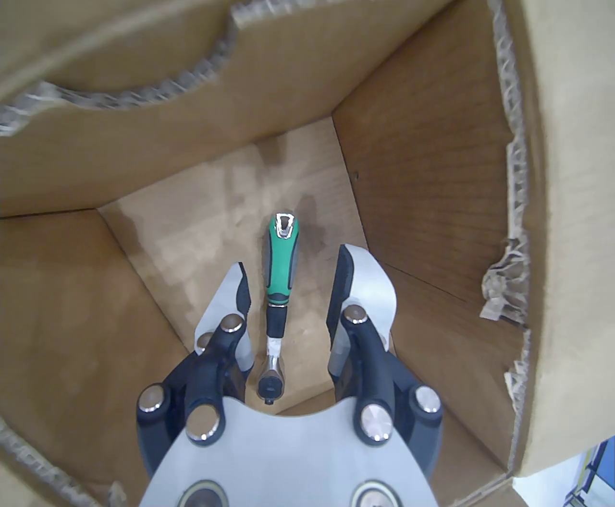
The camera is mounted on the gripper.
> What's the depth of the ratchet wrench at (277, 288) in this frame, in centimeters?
Looks like 22.2 centimeters.
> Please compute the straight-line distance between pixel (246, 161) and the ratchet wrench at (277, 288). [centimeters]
About 12.2 centimeters, straight-line.
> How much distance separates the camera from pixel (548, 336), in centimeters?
Pixel (548, 336) sits about 11.1 centimeters away.
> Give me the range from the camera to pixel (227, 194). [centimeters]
That's 21.7 centimeters.
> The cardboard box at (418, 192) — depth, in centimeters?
It's 15.0 centimeters away.
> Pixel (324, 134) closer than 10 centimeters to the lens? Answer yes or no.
No
